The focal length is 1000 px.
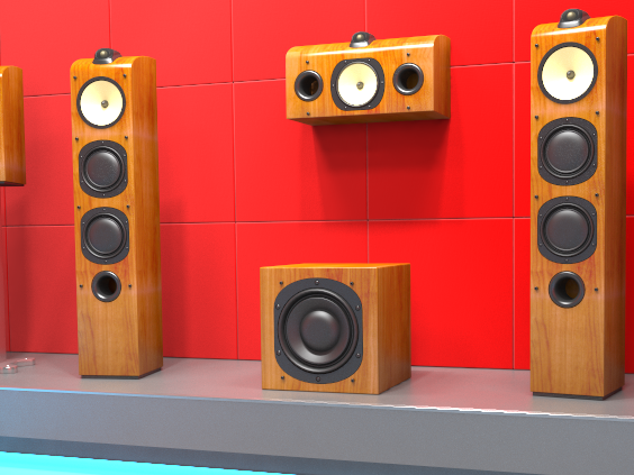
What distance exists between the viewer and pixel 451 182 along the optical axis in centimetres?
333

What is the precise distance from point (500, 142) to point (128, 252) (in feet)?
4.10

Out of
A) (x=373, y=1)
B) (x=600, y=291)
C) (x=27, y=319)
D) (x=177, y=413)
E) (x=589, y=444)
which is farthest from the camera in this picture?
(x=27, y=319)

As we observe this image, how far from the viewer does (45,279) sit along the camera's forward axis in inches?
154

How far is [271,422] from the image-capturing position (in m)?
2.70

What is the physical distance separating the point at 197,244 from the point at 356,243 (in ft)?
2.02

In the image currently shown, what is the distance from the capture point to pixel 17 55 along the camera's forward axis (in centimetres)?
393

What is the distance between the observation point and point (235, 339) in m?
3.61

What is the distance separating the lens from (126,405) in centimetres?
287

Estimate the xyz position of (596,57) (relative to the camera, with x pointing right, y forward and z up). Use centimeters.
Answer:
(73, 264, 47)

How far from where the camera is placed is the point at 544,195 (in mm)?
2711

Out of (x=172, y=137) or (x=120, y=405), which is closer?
(x=120, y=405)

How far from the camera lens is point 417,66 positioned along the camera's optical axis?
3.13 m

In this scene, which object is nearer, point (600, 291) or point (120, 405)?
point (600, 291)

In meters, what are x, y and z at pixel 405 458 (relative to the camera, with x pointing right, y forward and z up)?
(0.23, 2.57, -0.58)

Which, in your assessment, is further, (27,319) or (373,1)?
(27,319)

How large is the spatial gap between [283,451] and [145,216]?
969 mm

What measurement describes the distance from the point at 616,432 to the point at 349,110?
1.36 metres

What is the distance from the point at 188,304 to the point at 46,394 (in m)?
0.82

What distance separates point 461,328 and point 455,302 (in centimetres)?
9

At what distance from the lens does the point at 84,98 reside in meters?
3.18

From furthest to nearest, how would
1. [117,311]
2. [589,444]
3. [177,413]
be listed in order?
[117,311] > [177,413] > [589,444]

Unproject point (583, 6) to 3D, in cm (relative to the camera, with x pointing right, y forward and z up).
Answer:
(84, 318, 72)
